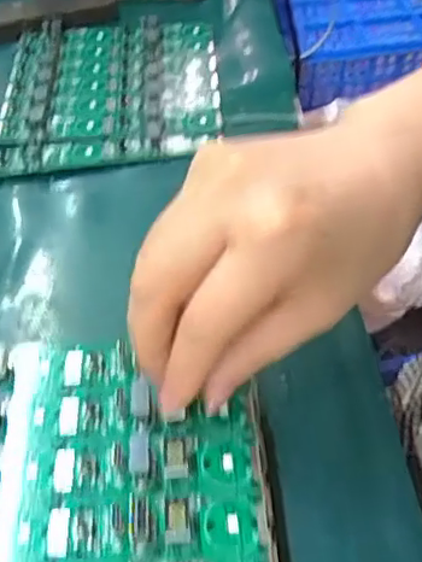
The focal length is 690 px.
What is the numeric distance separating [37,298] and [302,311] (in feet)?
0.493

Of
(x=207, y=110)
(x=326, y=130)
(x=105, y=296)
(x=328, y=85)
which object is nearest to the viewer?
(x=326, y=130)

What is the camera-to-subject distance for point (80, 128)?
414 mm

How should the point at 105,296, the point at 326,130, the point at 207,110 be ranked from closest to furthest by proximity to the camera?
1. the point at 326,130
2. the point at 105,296
3. the point at 207,110

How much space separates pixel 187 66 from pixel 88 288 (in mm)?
193

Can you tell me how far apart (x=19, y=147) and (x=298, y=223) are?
0.239 m

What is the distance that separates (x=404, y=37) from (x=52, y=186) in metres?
0.895

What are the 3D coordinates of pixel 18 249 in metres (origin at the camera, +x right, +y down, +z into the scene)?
(-0.100, -0.017, 0.353)

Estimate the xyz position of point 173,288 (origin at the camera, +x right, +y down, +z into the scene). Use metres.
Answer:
(-0.013, 0.002, 0.226)

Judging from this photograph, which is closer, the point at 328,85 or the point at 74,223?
the point at 74,223

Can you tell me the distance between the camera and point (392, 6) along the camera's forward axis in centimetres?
116.9

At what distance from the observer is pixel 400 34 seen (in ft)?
3.654

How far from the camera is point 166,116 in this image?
413mm

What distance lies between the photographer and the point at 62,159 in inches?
15.39

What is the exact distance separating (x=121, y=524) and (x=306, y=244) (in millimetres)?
112

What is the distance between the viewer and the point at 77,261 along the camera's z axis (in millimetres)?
350

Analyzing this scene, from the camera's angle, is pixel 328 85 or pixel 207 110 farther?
pixel 328 85

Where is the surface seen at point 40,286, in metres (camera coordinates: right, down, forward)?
(-0.085, 0.002, 0.338)

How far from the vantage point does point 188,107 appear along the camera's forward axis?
0.424 meters

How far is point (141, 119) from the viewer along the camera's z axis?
40.8 centimetres

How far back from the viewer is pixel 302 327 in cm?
24.0

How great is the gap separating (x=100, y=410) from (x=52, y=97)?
248mm
